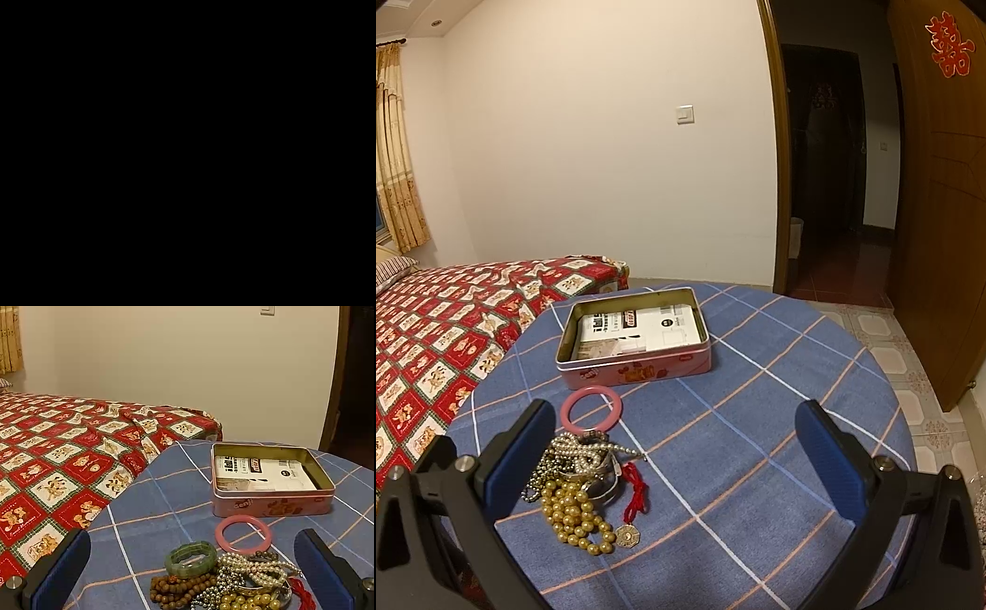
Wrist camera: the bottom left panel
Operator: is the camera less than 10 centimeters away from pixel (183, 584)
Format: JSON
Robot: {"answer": false}
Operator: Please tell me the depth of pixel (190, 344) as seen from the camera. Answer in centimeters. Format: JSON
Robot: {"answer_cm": 151.5}
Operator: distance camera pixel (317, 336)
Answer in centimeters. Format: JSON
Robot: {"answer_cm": 117.1}
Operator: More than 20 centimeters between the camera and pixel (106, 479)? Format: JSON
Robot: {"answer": true}
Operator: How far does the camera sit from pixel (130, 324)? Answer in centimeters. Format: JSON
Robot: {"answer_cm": 160.5}
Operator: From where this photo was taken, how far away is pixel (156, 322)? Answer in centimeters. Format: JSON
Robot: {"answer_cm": 153.0}
